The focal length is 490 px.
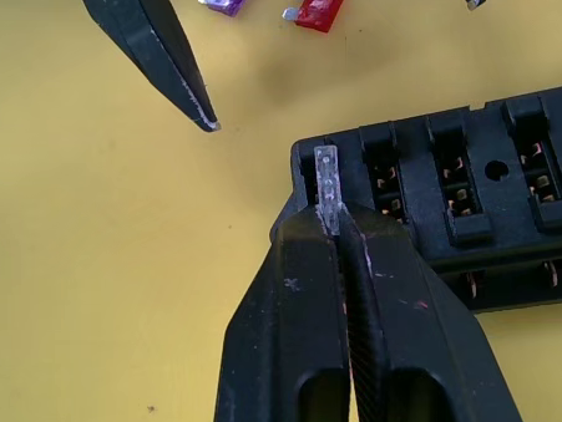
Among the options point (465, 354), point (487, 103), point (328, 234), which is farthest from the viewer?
point (487, 103)

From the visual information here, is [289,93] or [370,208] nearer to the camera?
[370,208]

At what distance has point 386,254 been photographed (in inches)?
3.03

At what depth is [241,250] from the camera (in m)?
0.135

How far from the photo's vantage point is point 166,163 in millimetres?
152

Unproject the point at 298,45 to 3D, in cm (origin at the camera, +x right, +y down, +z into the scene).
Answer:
(0.6, -5.3, 15.1)

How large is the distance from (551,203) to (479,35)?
60 mm

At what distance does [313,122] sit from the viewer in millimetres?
141

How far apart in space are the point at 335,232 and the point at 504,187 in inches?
1.44

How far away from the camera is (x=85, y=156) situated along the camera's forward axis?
6.44 inches

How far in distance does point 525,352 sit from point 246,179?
0.270 feet

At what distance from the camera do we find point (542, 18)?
0.126 metres

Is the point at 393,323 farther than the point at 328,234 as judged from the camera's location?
No

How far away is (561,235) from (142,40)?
99 mm

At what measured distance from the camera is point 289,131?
142 mm

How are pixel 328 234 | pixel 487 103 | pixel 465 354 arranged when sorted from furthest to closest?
pixel 487 103 → pixel 328 234 → pixel 465 354

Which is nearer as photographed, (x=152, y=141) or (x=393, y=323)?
(x=393, y=323)

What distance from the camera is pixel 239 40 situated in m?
0.160

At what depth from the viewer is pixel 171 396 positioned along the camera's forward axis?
5.03 inches

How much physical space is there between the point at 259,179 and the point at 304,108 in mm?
25

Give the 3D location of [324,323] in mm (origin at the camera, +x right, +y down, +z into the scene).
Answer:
(6, 14, 63)

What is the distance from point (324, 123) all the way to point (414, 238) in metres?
0.051

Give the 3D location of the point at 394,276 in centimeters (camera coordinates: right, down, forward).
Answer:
(1.6, 0.9, 7.1)
